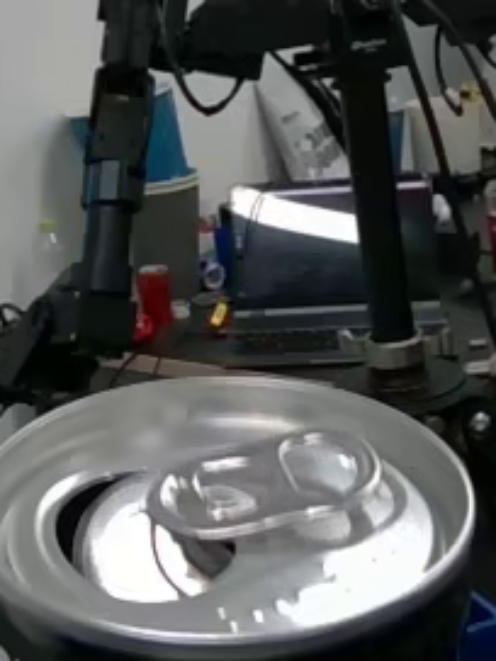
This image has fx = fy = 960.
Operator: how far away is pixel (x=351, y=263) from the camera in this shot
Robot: About 1.68 m
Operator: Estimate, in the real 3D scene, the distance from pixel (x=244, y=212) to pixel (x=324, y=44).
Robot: About 1.11 m
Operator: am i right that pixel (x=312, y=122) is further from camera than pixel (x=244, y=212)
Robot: Yes
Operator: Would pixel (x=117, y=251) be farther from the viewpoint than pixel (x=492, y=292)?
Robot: No
